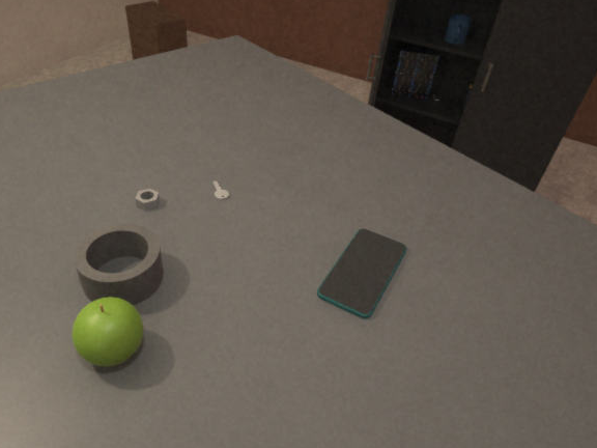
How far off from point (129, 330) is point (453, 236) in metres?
0.483

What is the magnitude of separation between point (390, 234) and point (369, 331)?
0.185 meters

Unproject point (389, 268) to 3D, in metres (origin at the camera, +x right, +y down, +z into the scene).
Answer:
(0.122, 0.060, 0.656)

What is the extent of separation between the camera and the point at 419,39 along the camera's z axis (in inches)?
80.40

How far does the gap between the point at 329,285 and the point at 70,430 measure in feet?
1.105

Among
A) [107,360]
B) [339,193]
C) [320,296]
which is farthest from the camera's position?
[339,193]

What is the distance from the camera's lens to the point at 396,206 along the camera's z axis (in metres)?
0.773

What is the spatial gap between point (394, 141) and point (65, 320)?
65.4cm

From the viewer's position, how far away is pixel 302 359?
0.544m

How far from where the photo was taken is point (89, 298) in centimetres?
57.4

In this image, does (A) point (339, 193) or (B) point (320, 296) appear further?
(A) point (339, 193)

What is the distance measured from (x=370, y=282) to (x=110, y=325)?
32.8 cm

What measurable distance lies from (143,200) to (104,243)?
0.385 feet

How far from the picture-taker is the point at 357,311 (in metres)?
0.595

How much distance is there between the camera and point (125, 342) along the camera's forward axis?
1.584ft

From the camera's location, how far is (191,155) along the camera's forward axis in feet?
2.748

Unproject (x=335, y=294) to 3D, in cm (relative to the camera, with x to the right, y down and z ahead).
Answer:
(4.7, 8.9, 61.2)

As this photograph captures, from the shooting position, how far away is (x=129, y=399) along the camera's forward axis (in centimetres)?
48.6

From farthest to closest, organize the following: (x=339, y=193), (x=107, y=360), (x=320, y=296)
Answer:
(x=339, y=193), (x=320, y=296), (x=107, y=360)

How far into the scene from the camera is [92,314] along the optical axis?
0.481 meters

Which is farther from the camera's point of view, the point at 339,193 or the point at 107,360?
the point at 339,193

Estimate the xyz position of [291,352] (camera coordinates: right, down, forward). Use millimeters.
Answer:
(-8, 148, 550)
